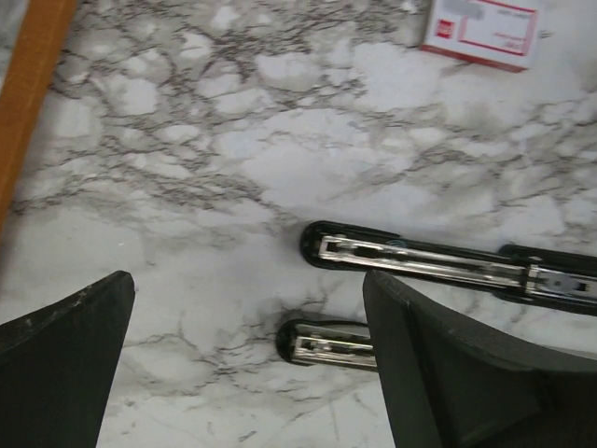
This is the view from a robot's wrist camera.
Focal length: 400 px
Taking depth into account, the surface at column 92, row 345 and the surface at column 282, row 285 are 157 millimetres apart.
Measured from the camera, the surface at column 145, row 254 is 242 millimetres away.
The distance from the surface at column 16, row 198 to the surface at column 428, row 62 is 264 millimetres.
